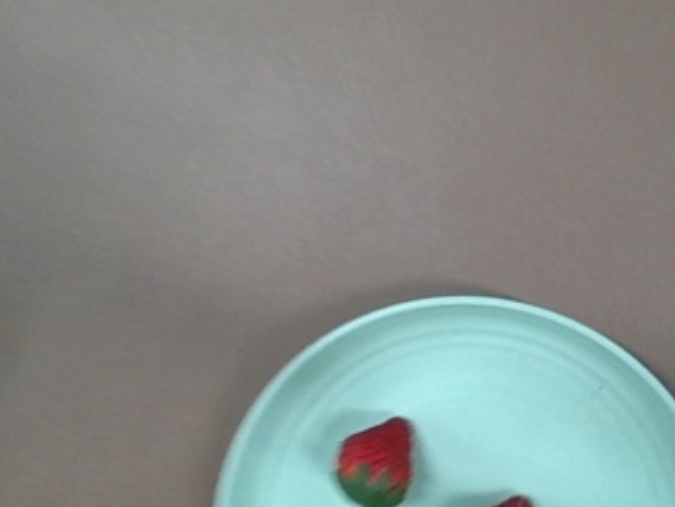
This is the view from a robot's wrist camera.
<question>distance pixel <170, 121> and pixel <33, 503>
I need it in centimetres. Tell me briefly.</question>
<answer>From pixel <170, 121> to pixel <33, 503> it is 17.9 cm.</answer>
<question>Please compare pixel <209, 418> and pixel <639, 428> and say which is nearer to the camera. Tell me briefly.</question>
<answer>Of pixel <209, 418> and pixel <639, 428>, nearest the camera position is pixel <639, 428>.</answer>
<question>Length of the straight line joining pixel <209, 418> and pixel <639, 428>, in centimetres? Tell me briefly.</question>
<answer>The Euclidean distance from pixel <209, 418> to pixel <639, 428> measures 17.9 cm.</answer>
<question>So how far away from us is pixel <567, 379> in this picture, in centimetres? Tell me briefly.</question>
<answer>The camera is separated from pixel <567, 379> by 30.2 cm.</answer>
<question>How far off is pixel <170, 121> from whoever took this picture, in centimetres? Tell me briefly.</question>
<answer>Pixel <170, 121> is at a depth of 35.2 cm.</answer>
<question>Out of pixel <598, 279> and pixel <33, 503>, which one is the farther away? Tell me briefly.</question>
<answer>Measured from the camera, the farther of pixel <598, 279> and pixel <33, 503> is pixel <33, 503>.</answer>
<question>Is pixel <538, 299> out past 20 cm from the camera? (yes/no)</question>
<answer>yes</answer>
